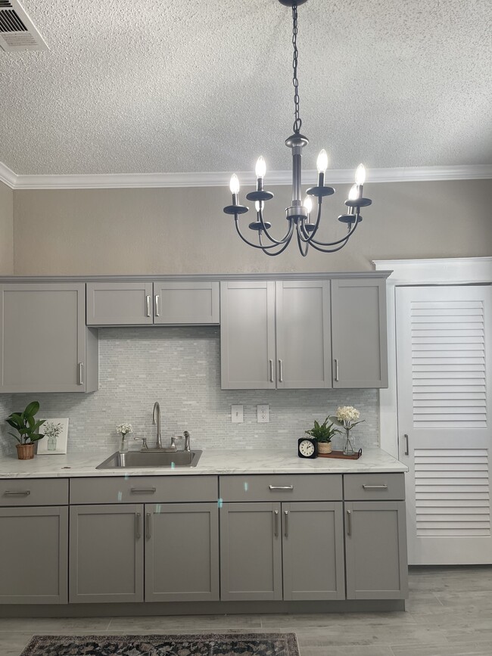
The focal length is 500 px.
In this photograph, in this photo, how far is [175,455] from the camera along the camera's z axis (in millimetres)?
3541

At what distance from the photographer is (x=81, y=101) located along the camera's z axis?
2709 mm

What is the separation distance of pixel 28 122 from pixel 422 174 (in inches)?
108

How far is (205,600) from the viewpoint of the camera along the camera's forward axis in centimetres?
301

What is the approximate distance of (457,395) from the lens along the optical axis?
12.0 ft

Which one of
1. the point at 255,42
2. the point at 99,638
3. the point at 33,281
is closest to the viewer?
the point at 255,42

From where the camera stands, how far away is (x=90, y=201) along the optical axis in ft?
12.5

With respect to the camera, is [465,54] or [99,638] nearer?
[465,54]

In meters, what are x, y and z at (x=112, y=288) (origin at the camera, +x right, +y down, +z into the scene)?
(-0.92, -0.27, 3.41)

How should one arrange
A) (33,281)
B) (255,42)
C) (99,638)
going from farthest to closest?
(33,281) > (99,638) > (255,42)

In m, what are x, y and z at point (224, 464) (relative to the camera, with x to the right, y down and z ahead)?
(-0.14, 0.87, 3.17)

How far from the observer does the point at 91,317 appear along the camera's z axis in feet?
11.2

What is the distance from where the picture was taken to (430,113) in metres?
2.88

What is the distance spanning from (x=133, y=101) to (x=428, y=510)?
11.0ft

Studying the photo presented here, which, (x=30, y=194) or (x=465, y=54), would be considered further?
(x=30, y=194)

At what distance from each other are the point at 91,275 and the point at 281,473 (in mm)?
1862

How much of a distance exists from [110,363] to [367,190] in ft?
7.68

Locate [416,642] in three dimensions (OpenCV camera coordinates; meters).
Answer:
(0.94, 1.73, 2.74)

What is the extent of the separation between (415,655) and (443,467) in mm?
1364

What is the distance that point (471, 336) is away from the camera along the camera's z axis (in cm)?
368

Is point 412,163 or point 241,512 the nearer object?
point 241,512

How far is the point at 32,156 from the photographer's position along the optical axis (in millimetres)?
3422

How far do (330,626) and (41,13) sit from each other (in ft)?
11.2
